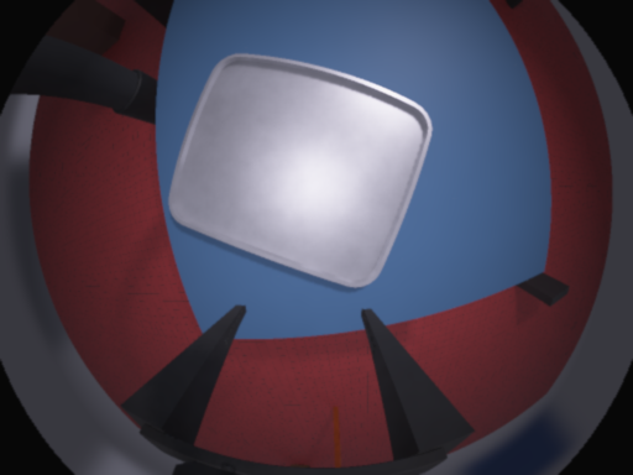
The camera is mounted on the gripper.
distance from camera to the tray at (301, 166)?
approx. 24.2 cm
How far away does the surface at (309, 202) sit from the point where this was shot?
approx. 25.2 cm
Which would the camera see as farther away: the surface at (543, 191) or the surface at (131, 368)?
the surface at (131, 368)
How far is the surface at (299, 113) from where the picture was taken?
approx. 22.7 cm
